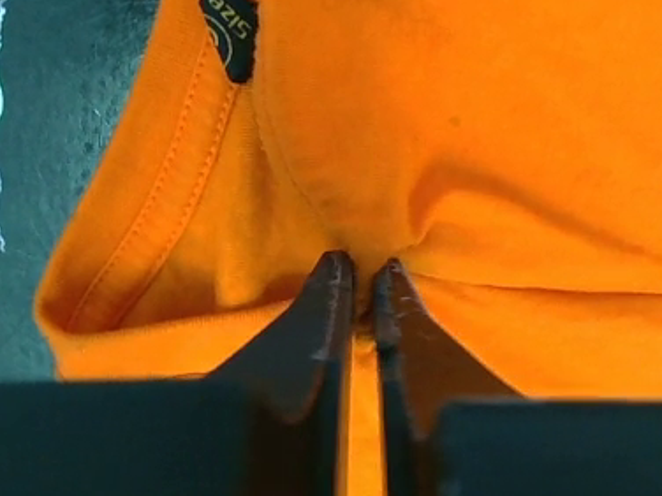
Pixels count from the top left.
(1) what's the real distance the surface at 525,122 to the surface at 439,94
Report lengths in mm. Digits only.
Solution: 22
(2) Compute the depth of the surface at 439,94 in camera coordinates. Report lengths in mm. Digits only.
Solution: 151
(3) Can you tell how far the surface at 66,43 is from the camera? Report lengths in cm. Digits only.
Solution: 14.8
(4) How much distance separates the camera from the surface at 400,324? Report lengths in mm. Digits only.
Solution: 103
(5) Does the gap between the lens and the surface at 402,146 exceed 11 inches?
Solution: nope
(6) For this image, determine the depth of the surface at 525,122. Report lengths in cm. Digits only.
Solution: 15.4
